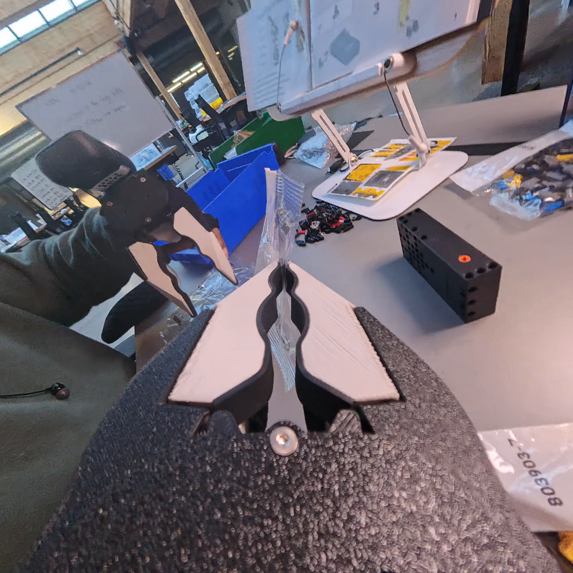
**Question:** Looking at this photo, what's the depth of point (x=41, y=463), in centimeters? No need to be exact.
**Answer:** 22

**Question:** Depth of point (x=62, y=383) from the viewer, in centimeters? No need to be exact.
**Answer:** 29

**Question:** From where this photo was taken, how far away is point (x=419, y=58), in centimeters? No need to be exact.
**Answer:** 23

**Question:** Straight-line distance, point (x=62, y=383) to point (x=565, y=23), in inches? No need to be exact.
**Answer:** 154

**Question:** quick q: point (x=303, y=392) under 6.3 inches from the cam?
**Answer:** Yes.

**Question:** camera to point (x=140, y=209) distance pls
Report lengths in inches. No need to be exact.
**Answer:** 10

